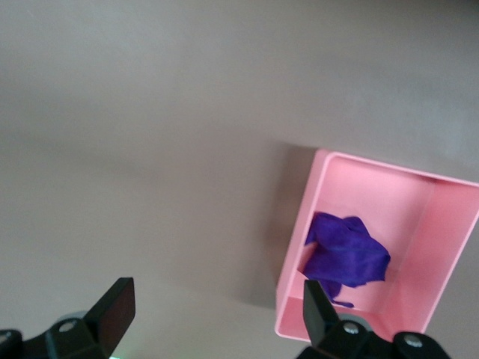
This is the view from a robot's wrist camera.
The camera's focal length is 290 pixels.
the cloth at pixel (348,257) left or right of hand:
Right
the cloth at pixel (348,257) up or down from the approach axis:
Down
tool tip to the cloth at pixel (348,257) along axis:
0.339m
